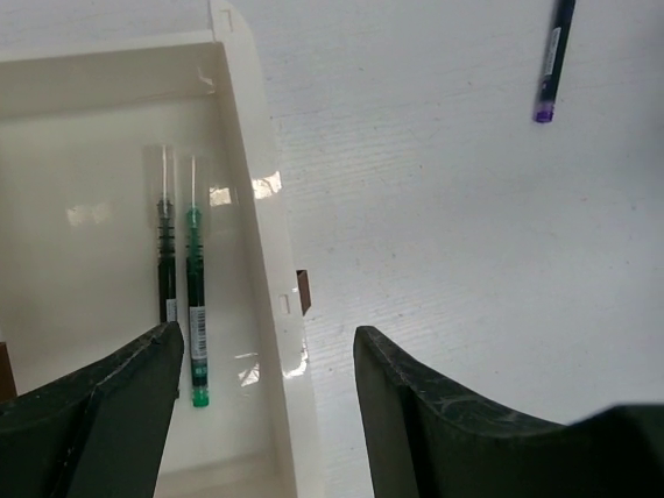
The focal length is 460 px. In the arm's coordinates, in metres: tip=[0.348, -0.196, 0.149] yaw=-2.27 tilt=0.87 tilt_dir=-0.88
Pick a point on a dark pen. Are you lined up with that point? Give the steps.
Dark pen: at (562, 28)
Going straight down, the gripper lands at: (230, 303)
Error right in the image ≈ 0.210 m
Error up in the image ≈ 0.175 m
Image right, in the arm's axes = (cos(yaw), sin(yaw)) = (cos(-2.27), sin(-2.27)) = (-0.644, -0.765)
Image up, in the arm's axes = (-sin(yaw), cos(yaw)) = (0.765, -0.644)
Move = error right * image right + error up * image up = 0.210 * (-0.644, -0.765) + 0.175 * (0.765, -0.644) = (-0.001, -0.273) m
Goal = tip + move = (0.348, -0.196) + (-0.001, -0.273) = (0.347, -0.469) m
Length of the move = sqrt((-0.001)^2 + (-0.273)^2) = 0.273 m
Lined up (within 0.02 m)? 0.273 >= 0.02, so no
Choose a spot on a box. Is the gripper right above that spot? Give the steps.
Box: at (51, 127)
Going straight down, the gripper lands at: (230, 303)
Error right in the image ≈ -0.099 m
Error up in the image ≈ 0.098 m
Image right, in the arm's axes = (cos(yaw), sin(yaw)) = (cos(-2.27), sin(-2.27)) = (-0.644, -0.765)
Image up, in the arm's axes = (-sin(yaw), cos(yaw)) = (0.765, -0.644)
Move = error right * image right + error up * image up = -0.099 * (-0.644, -0.765) + 0.098 * (0.765, -0.644) = (0.139, 0.013) m
Goal = tip + move = (0.348, -0.196) + (0.139, 0.013) = (0.487, -0.183) m
Length of the move = sqrt(0.139^2 + 0.013^2) = 0.140 m
Lined up (within 0.02 m)? 0.140 >= 0.02, so no
